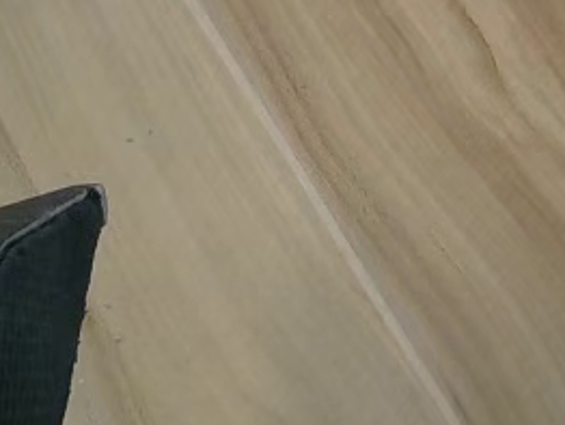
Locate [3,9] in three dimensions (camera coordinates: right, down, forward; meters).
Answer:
(-0.083, -0.061, 0.251)

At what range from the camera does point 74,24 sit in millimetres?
251

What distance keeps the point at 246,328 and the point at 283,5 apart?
99 mm

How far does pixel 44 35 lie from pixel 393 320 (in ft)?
0.428

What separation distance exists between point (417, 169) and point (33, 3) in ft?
0.411

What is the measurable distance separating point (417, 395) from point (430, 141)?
7.3 centimetres

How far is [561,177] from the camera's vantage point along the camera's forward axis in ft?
0.811

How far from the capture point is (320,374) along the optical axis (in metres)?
0.222

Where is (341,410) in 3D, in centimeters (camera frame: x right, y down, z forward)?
(1.5, 5.0, 21.9)

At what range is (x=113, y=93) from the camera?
24.3 centimetres

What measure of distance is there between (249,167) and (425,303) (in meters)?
0.062

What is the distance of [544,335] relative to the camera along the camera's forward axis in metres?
0.233

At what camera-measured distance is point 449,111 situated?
0.250 meters

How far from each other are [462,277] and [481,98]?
0.056m

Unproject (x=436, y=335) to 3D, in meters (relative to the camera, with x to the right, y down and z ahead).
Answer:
(0.042, 0.033, 0.229)

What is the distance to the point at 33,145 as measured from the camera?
23.7 centimetres

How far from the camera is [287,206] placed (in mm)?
237

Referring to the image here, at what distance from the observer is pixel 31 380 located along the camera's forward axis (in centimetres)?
8.3
